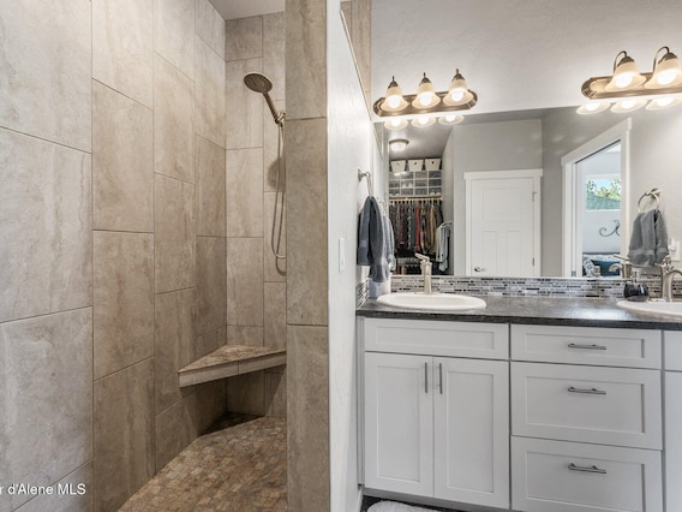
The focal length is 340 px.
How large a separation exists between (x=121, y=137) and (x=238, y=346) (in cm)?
147

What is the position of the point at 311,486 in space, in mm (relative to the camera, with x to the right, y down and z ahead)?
(-90, 710, 1040)

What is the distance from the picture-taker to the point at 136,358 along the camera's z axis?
1617 millimetres

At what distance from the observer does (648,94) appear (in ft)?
5.80

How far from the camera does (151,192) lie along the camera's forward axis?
68.1 inches

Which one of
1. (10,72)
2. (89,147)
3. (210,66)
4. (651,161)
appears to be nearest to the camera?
(10,72)

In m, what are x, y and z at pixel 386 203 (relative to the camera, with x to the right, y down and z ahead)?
(0.29, -0.33, 2.11)

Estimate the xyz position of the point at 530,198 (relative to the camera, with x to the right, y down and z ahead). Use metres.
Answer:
(1.11, -0.34, 1.95)

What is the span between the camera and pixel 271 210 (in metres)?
2.31

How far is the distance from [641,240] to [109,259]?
106 inches

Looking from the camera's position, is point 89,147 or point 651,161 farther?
point 651,161

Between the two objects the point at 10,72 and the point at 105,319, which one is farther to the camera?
the point at 105,319

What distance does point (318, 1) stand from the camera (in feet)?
3.25

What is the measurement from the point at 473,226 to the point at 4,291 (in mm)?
2108

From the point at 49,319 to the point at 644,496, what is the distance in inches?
93.2

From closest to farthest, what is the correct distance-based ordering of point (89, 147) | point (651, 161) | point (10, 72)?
point (10, 72) → point (89, 147) → point (651, 161)

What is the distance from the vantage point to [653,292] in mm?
1835

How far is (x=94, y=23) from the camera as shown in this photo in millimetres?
1403

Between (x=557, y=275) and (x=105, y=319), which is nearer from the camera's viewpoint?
(x=105, y=319)

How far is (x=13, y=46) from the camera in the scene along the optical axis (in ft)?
3.57

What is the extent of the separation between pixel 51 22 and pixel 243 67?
130 centimetres

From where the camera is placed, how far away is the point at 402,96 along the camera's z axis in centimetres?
201

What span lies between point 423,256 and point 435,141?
2.37ft
